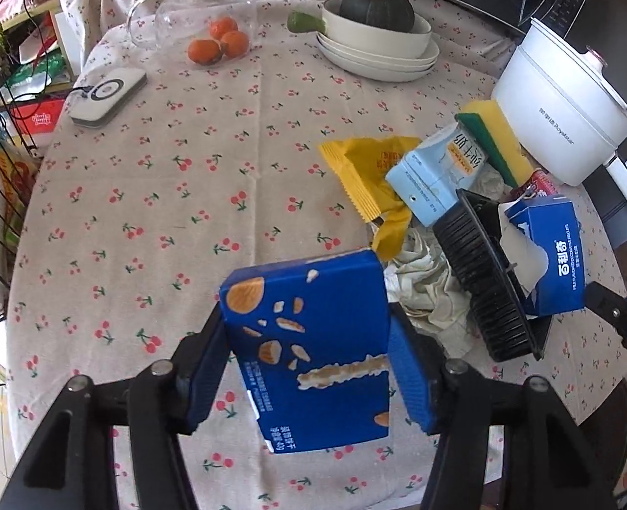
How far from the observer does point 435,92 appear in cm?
35.3

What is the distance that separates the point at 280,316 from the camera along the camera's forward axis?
10.1 cm

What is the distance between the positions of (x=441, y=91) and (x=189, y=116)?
339mm

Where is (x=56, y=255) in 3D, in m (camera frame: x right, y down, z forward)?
(-0.206, 0.005, 0.177)

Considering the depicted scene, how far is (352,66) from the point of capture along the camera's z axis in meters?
0.315

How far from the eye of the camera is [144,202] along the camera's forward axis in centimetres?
21.3

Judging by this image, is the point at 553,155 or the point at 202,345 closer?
the point at 202,345

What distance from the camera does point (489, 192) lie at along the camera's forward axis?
266 mm

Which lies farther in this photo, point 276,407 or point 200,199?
point 200,199

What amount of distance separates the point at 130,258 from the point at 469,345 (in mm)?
246

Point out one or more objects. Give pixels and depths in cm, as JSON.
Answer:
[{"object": "light blue milk carton", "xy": [438, 170], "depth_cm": 18.1}, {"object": "cherry tablecloth", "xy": [150, 219], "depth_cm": 20.9}, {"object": "open blue biscuit box", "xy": [551, 253], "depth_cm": 18.6}, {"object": "dark blue snack box", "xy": [309, 351], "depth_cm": 10.5}, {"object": "yellow wrapper", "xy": [370, 175], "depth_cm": 20.4}, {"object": "black plastic tray", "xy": [487, 278], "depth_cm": 15.0}]

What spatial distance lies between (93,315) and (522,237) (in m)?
0.334

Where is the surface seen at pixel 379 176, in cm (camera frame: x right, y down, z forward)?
(4.7, -5.6, 20.8)

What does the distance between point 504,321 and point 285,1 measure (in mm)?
483

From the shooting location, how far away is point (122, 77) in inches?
10.02

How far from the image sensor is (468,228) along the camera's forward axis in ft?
0.517

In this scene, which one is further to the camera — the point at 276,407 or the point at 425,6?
the point at 425,6

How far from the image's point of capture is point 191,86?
279 millimetres
